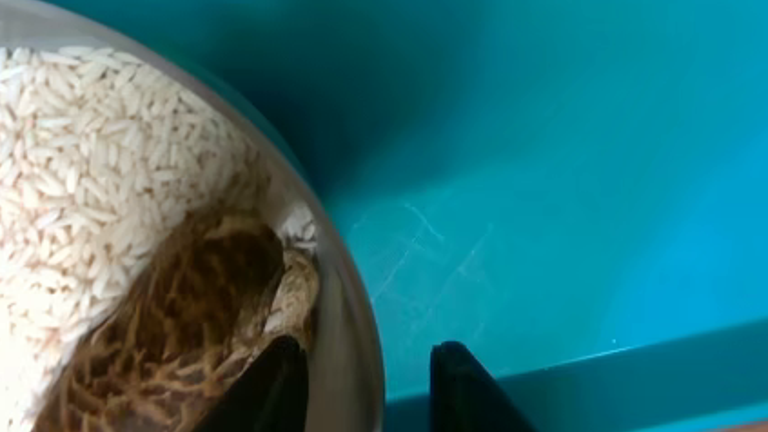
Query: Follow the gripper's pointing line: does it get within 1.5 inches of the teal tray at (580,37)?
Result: No.
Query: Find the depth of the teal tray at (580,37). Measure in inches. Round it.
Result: Around 5 inches.
